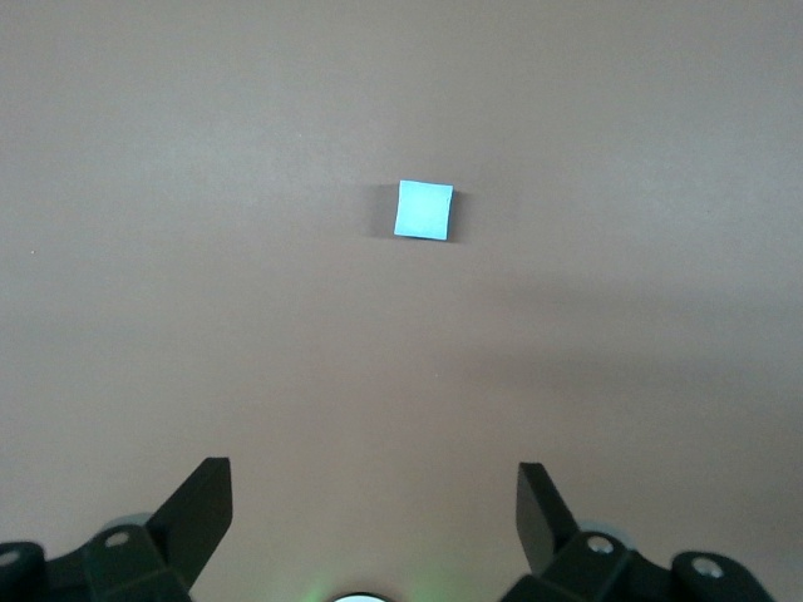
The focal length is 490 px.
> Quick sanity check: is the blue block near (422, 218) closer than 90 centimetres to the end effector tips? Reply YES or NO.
YES.
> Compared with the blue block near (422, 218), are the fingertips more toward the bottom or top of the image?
Bottom.
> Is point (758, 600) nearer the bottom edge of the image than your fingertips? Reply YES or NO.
YES.
